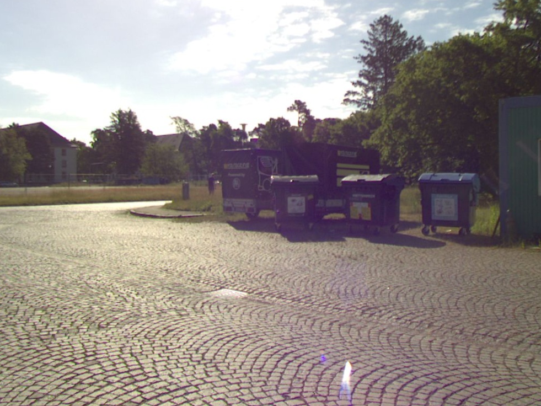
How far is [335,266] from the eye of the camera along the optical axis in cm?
965

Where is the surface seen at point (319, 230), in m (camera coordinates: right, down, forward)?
(1.35, 0.73, 15.23)

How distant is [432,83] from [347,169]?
18.7 metres

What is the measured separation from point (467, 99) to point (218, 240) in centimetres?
2169

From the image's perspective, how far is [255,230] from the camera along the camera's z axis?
1613cm

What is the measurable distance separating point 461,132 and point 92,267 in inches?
1019

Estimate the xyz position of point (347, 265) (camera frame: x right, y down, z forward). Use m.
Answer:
(1.34, 1.04, 9.59)

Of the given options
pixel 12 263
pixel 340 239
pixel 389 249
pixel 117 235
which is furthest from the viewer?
pixel 117 235

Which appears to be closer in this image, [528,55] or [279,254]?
[279,254]

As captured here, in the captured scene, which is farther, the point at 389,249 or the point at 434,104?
the point at 434,104

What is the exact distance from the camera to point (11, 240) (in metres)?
14.3

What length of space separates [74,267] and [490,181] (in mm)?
30704

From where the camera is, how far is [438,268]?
30.0 feet

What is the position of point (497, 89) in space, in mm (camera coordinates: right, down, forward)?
(13516, -6615, 32725)

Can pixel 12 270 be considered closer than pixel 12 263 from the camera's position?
Yes

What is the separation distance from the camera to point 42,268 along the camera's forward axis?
31.8ft

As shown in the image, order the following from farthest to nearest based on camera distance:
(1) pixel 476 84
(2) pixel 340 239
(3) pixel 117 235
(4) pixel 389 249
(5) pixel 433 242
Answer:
1. (1) pixel 476 84
2. (3) pixel 117 235
3. (2) pixel 340 239
4. (5) pixel 433 242
5. (4) pixel 389 249

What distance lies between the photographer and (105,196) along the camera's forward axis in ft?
140

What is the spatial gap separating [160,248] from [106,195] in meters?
36.6

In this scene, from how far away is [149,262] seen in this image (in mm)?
10452

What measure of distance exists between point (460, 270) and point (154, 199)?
3784cm

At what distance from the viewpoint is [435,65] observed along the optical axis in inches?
1300

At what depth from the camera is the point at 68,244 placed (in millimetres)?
13412
